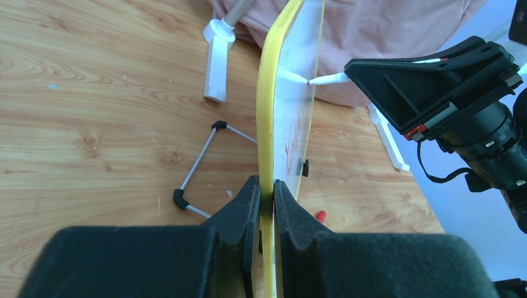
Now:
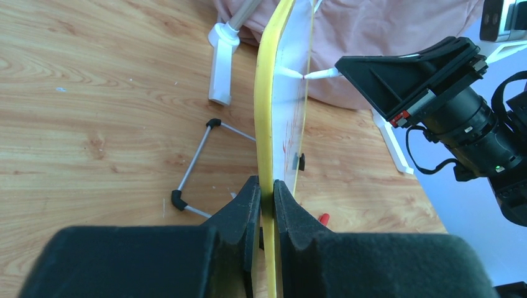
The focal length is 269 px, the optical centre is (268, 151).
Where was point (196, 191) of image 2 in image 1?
[191, 189]
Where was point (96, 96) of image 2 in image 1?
[89, 93]
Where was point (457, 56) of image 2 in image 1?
moved
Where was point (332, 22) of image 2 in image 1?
[328, 18]
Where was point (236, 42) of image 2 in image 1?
[232, 39]
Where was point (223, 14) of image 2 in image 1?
[218, 10]
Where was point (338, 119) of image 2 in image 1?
[334, 116]
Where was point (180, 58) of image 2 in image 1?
[175, 54]
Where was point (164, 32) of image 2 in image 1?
[158, 28]
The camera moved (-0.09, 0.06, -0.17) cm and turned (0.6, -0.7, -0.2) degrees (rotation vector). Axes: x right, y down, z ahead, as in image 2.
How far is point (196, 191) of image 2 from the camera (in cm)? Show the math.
Match in image 1: (191, 189)
Lens distortion: small
Corrected for the turn = (191, 189) rotated by (-0.6, 0.7, 0.2) degrees = (194, 191)
Disparity in x = 194 − 196 = -2 px, too small to triangulate
Depth by eye ≈ 32.7 cm
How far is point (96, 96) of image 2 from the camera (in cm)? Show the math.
Match in image 1: (89, 93)
Lens distortion: small
Corrected for the turn = (89, 93) rotated by (-0.6, 0.7, 0.2) degrees = (94, 96)
Disparity in x = 94 − 96 = -2 px, too small to triangulate
Depth by eye ≈ 31.4 cm
